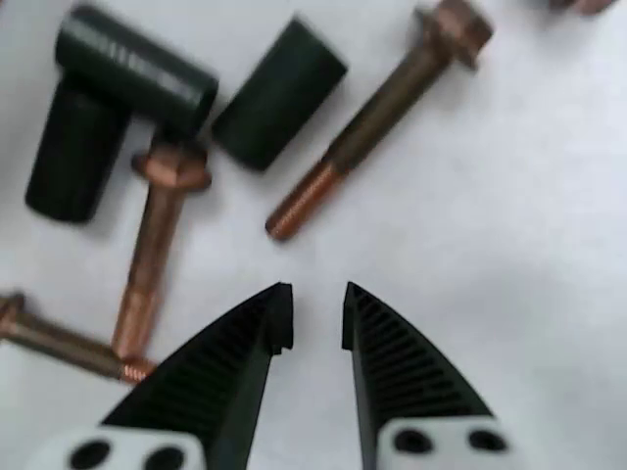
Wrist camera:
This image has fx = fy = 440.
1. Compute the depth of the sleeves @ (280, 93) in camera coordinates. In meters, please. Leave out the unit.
0.112
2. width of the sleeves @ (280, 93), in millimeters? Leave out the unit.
18
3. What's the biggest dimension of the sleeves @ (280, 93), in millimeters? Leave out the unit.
38
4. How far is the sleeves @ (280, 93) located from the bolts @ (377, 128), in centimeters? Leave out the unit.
2.9
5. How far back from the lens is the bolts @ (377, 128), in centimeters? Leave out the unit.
12.3
